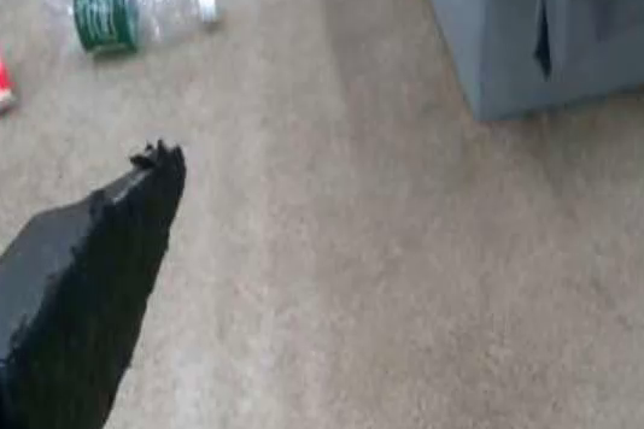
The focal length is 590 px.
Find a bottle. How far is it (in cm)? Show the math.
Pixel: (109, 13)
Opposite edges: (55, 16), (219, 9)
Span in the image = sqrt((219 - 55)^2 + (16 - 9)^2) = 164 px
Real span: about 17.2 cm
Depth = focal length * real span / span in the image = 590 * 17.2 / 164 = 61.9 cm
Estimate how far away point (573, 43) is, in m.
0.408
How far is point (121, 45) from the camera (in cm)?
64.9
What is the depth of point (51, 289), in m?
0.071
